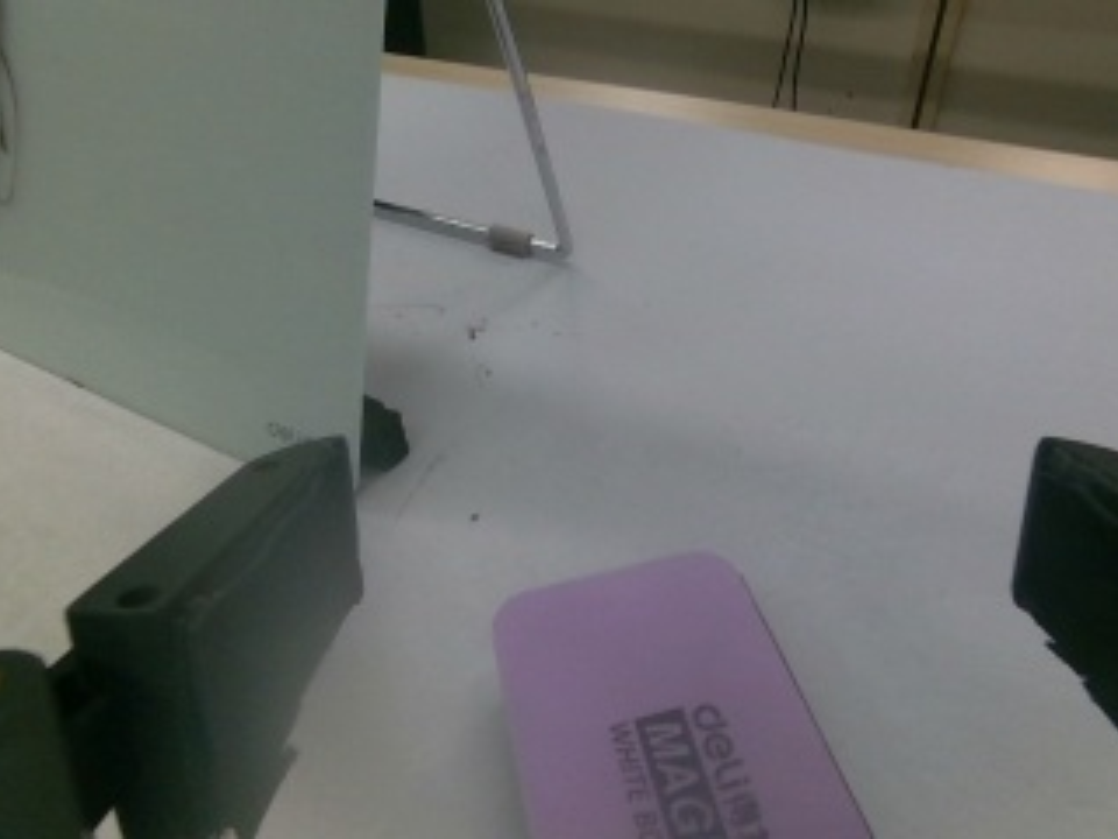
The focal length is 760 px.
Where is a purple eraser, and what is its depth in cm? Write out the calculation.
Pixel: (672, 749)
Endpoints: (508, 697), (801, 697)
Size in pixels = 801 - 508 = 293 px
Actual size ≈ 5.2 cm
Depth = focal length * actual size / size in pixels = 760 * 5.2 / 293 = 13.5 cm
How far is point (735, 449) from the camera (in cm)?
22.0
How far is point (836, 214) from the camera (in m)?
0.332
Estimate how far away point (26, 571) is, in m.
0.190
